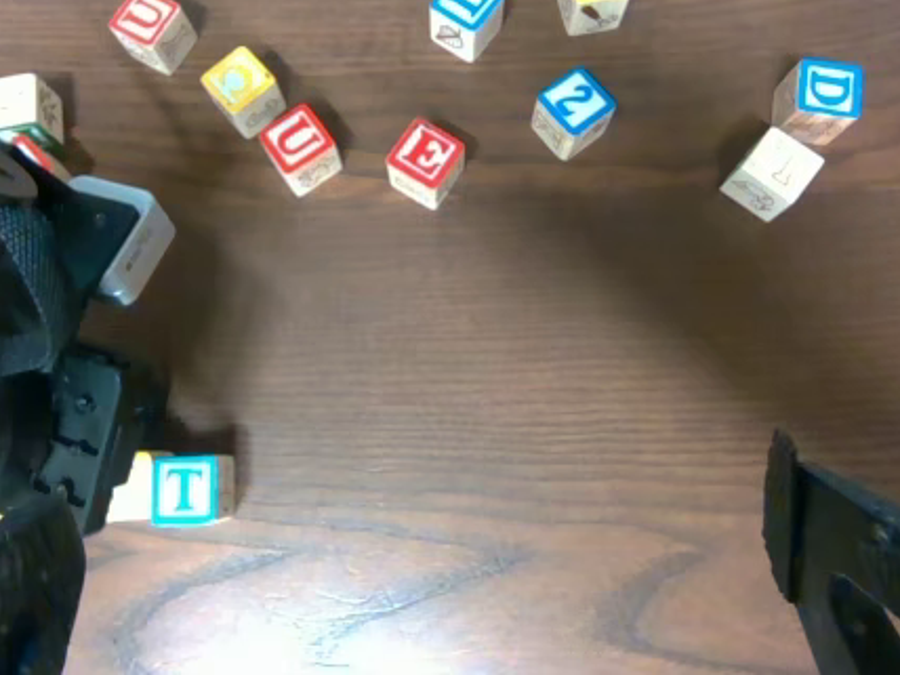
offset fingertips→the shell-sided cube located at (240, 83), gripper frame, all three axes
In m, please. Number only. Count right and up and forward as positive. (-0.091, +0.023, +0.299)
